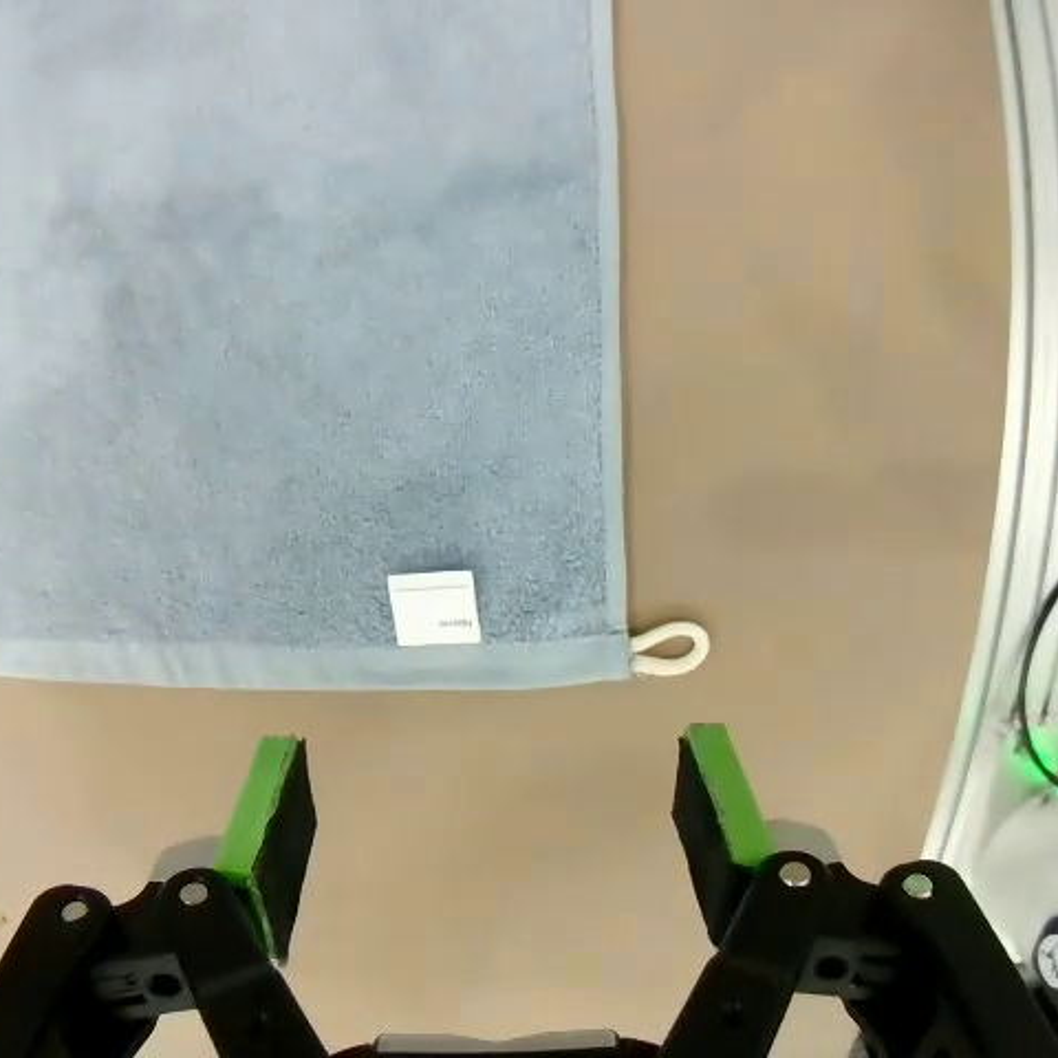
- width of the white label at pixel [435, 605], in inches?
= 1.2
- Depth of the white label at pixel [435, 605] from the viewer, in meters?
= 0.300
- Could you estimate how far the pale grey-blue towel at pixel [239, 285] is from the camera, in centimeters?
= 27.0
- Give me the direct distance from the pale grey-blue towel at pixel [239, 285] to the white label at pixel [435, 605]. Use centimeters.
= 13.9
